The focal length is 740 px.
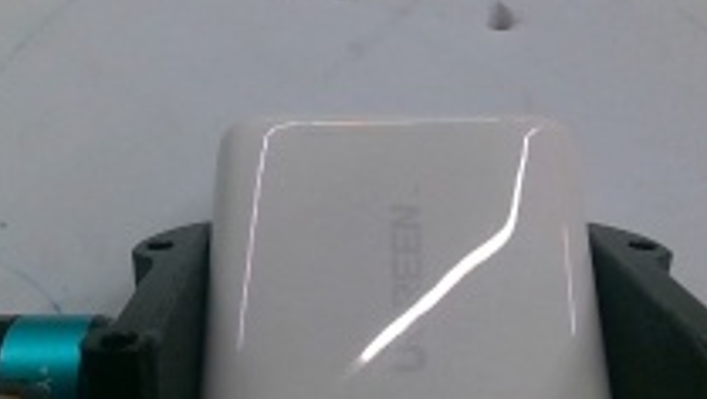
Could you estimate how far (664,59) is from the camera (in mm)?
136

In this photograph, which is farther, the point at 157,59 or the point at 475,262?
the point at 157,59

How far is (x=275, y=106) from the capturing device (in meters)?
0.132

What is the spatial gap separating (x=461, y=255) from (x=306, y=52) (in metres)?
0.069

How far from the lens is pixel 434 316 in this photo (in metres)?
0.076

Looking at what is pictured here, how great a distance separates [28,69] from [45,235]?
0.114 feet

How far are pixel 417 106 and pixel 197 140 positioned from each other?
0.039 m

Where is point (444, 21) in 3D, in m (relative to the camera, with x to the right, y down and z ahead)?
(0.017, -0.032, 0.140)

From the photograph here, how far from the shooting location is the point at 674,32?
0.139 m

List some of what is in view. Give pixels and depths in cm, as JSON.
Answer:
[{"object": "white wall charger", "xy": [407, 319], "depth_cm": 7.6}]

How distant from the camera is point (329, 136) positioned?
0.087 metres

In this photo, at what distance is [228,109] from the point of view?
0.431 feet

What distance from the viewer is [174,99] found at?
0.132 m

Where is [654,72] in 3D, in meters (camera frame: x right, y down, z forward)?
(0.053, -0.022, 0.135)

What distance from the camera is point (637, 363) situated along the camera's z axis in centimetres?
7.5

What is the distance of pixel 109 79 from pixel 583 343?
97 mm

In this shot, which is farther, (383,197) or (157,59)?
(157,59)
